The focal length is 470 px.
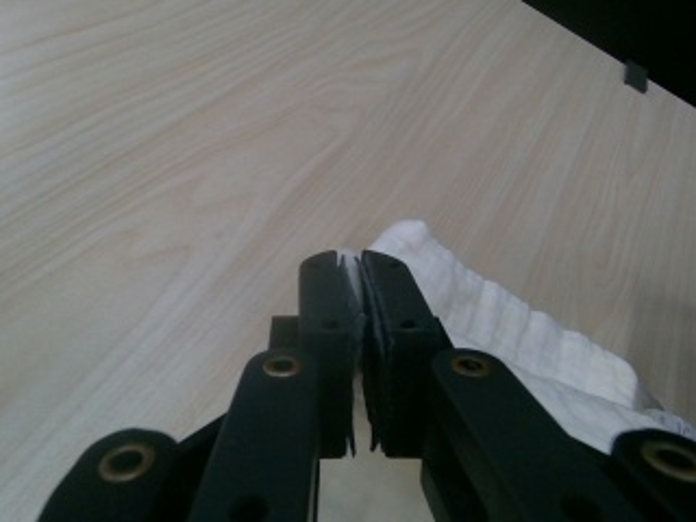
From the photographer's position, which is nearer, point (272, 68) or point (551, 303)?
point (551, 303)

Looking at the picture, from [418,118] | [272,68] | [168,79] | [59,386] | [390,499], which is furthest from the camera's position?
[418,118]

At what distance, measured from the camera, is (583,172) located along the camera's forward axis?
1.066ft

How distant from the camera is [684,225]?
33.4cm

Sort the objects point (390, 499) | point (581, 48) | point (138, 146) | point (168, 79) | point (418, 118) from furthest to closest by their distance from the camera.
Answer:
point (581, 48)
point (418, 118)
point (168, 79)
point (138, 146)
point (390, 499)

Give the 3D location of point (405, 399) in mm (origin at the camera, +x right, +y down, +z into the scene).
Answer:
(9, 22, 76)

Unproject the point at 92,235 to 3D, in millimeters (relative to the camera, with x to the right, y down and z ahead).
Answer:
(-100, -10, 175)

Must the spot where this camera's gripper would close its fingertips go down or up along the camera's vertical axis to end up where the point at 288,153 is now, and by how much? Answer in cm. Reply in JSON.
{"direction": "up", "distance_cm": 6.2}

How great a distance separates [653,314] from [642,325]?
14mm

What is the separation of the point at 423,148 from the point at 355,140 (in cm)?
4.3

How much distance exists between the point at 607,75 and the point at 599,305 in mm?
269

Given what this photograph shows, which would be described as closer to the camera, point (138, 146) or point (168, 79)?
point (138, 146)

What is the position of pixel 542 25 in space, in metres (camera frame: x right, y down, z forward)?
(0.175, -0.214, 0.443)

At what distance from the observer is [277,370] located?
0.064 m

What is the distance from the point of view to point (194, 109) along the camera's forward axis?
231 millimetres

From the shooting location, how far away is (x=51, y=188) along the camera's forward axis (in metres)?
0.179

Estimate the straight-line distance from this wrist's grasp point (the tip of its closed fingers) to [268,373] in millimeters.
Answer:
52

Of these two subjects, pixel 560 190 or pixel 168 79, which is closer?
pixel 168 79

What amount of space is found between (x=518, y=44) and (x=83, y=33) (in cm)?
33.2

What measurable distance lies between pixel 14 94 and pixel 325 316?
21.0 cm

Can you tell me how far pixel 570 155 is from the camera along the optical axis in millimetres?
332

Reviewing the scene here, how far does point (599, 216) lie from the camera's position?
0.304 metres

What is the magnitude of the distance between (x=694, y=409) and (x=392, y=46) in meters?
0.274

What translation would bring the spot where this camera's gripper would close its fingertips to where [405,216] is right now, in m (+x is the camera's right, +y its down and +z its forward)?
(0.029, -0.030, 0.129)

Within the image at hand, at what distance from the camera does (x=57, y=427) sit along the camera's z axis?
13.7 centimetres

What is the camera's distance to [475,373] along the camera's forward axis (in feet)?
0.231

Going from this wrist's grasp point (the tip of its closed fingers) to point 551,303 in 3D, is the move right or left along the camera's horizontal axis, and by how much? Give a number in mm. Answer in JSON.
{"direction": "right", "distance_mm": 102}
